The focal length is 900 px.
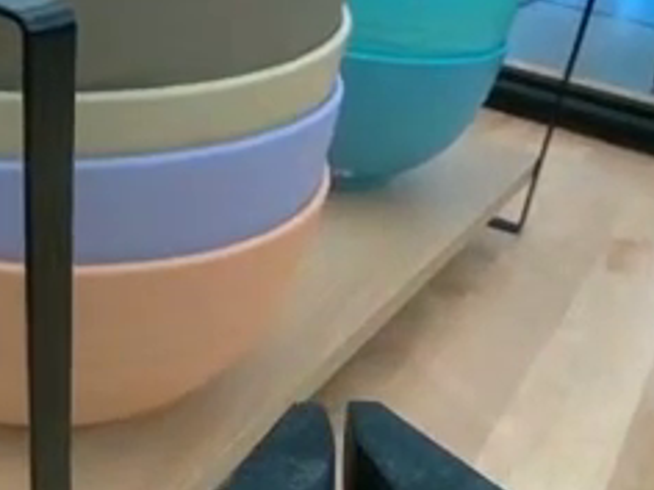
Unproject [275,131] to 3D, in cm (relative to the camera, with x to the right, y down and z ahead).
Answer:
(-1.2, -2.5, 19.7)

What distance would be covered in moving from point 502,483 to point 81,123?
0.703ft

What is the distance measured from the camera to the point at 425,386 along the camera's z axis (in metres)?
0.362

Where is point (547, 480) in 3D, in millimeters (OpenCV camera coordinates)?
(78, 84, 323)

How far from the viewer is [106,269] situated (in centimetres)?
18.3

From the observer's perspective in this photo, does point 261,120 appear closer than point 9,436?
Yes

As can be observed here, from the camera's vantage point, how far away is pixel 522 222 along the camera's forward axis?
1.728 ft

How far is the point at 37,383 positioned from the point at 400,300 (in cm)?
21.5

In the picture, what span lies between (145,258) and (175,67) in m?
0.041

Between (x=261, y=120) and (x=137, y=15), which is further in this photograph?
(x=261, y=120)

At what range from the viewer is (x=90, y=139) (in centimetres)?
16.8

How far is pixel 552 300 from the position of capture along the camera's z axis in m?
0.446

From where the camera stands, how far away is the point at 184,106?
0.573 ft

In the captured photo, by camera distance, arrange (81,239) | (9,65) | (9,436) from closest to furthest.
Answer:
(9,65) → (81,239) → (9,436)

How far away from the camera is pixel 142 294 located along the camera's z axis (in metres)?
0.191

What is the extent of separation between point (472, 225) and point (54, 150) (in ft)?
1.004

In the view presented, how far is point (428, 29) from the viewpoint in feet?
1.178

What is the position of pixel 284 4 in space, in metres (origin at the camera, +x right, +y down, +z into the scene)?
(-0.009, -0.049, 0.187)

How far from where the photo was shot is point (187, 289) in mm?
197

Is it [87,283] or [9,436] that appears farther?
[9,436]

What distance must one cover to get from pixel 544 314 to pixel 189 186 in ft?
0.937

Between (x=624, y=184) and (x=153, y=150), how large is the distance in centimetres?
49.5

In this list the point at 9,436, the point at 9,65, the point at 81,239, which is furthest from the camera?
the point at 9,436
